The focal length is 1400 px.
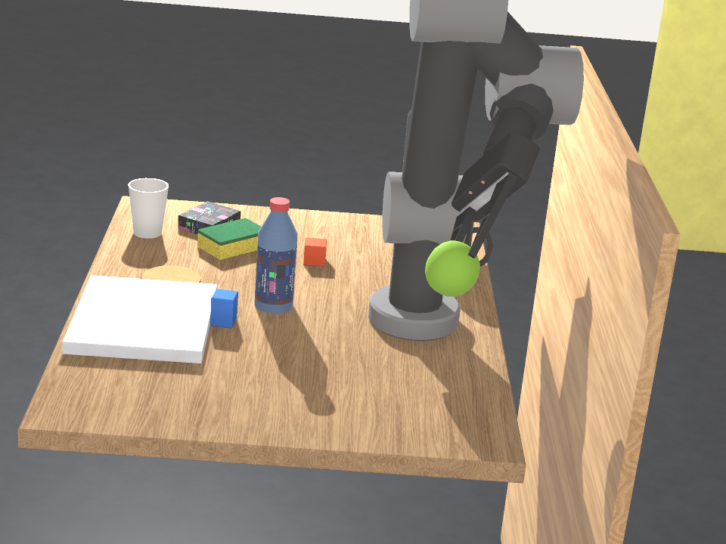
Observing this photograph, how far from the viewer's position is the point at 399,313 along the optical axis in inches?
84.49

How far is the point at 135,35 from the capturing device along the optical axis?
621.2 centimetres

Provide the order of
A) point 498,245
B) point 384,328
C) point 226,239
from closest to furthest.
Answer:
point 384,328 < point 226,239 < point 498,245

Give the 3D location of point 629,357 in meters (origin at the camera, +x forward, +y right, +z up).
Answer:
(1.832, 0.348, -0.112)

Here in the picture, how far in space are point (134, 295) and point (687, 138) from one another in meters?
2.533

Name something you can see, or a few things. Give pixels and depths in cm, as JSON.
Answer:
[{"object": "box", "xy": [206, 217], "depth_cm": 246.1}, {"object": "bottle", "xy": [276, 260], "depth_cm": 215.5}]

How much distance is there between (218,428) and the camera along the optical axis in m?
1.865

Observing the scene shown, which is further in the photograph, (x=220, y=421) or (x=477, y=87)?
(x=477, y=87)

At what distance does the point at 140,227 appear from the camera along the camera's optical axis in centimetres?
241.1

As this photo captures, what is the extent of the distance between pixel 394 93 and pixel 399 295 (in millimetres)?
3647

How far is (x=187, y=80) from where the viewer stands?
18.554 ft

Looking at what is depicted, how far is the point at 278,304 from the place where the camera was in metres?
2.186

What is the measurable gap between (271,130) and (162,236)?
9.114 feet

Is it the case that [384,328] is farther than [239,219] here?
No

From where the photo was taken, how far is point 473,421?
193.5 cm

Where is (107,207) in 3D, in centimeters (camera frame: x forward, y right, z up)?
(436.9, -79.7, 20.1)

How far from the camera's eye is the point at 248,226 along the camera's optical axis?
241.8 cm

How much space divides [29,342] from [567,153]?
1.659m
